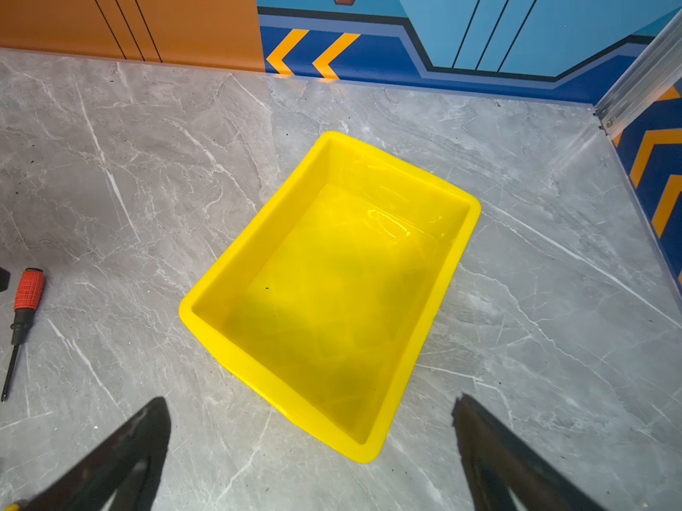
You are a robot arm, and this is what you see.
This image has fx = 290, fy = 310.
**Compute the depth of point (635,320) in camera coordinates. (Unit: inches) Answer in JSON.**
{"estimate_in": 13}

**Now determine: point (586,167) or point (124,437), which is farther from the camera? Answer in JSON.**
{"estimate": "point (586,167)"}

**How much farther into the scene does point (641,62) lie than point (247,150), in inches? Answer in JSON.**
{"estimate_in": 3}

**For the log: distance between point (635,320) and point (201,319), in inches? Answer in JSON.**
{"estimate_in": 17}

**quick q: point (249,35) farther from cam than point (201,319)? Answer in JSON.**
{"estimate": true}

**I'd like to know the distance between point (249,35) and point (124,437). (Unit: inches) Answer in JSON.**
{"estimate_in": 22}

